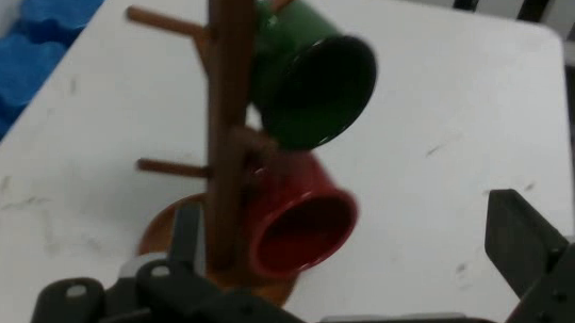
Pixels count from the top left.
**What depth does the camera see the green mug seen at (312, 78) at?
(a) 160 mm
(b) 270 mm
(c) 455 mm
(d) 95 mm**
c

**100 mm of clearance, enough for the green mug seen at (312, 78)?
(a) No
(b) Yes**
b

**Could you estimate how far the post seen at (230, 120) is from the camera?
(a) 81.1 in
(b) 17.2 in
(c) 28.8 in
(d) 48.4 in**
b

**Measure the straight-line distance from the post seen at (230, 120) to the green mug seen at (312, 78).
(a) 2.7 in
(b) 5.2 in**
a

